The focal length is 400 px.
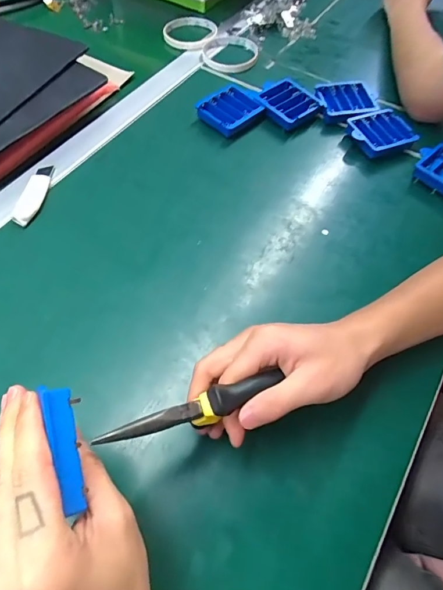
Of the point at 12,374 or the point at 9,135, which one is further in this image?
the point at 9,135

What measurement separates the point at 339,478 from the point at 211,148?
0.383 metres

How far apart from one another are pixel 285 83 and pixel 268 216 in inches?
7.70

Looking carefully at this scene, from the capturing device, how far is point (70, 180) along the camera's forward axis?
0.439 m

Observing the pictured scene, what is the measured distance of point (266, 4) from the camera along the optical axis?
0.612m

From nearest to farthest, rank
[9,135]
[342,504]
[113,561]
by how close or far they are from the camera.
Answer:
[113,561]
[342,504]
[9,135]

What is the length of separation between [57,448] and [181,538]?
0.129 metres

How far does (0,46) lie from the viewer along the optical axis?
489 millimetres

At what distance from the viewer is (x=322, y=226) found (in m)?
0.421

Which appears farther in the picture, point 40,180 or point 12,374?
point 40,180

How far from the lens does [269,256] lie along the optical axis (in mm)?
407

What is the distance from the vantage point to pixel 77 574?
176 millimetres

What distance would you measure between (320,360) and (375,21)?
0.546 m

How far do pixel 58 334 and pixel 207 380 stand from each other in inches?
6.05

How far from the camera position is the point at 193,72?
558mm

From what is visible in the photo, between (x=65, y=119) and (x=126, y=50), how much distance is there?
334 mm

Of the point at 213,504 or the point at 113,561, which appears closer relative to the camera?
the point at 113,561

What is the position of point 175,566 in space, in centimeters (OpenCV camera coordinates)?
(-3.1, 18.2, 26.7)

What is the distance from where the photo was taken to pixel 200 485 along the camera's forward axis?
293 millimetres

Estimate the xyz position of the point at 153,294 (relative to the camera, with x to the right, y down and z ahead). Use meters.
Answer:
(-0.067, 0.000, 0.387)

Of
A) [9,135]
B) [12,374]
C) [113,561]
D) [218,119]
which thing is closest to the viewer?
[113,561]

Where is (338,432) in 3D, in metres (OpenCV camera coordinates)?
(0.093, 0.110, 0.319)

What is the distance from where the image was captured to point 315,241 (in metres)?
0.416
